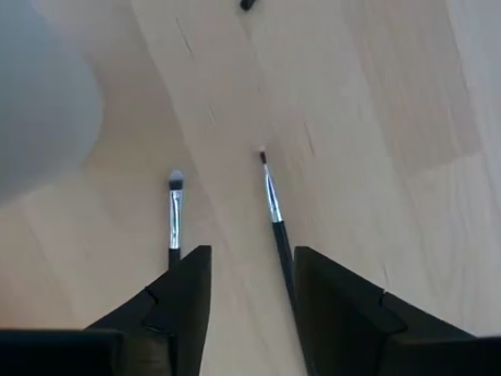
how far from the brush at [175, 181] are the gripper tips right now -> 83 millimeters
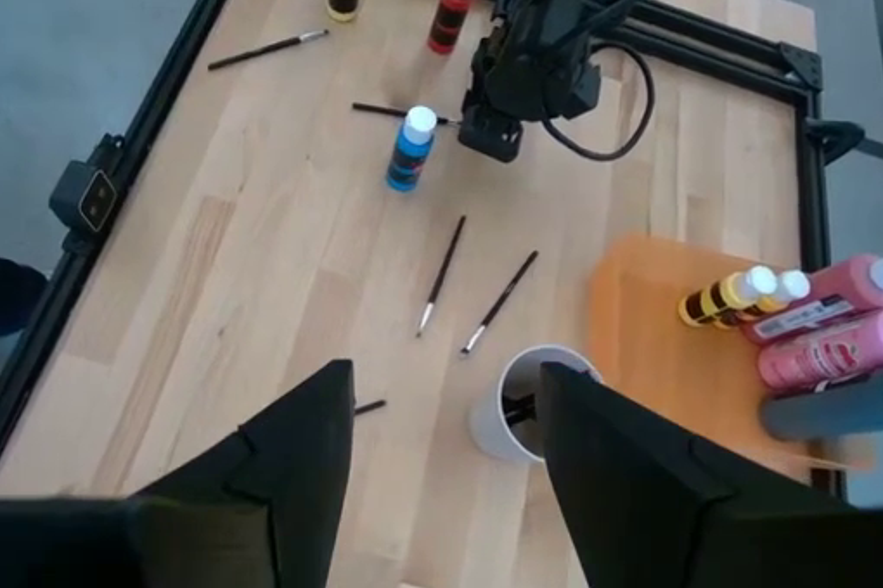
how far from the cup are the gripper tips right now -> 315 millimeters
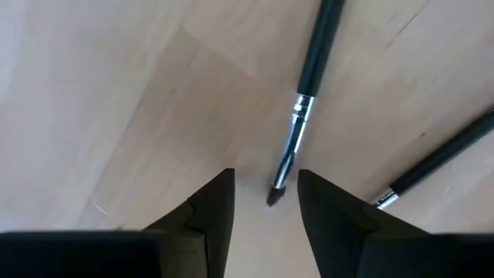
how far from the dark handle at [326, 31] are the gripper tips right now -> 62 millimeters
